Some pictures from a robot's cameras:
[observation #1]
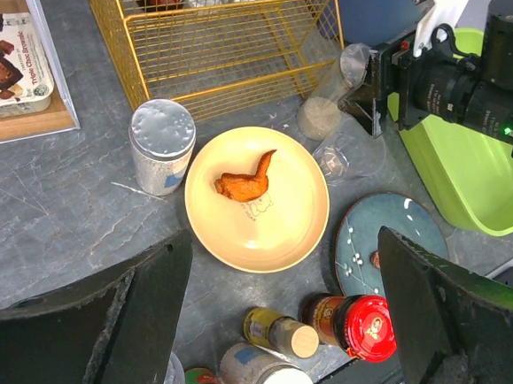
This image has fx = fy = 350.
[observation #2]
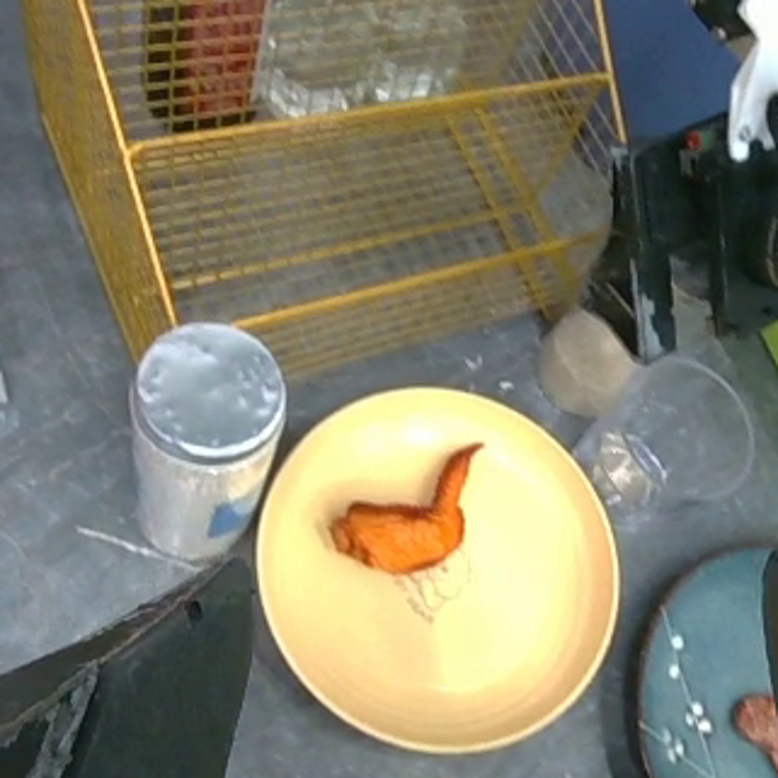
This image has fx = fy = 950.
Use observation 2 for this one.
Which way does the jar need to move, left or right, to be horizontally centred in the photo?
right
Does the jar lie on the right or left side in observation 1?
right
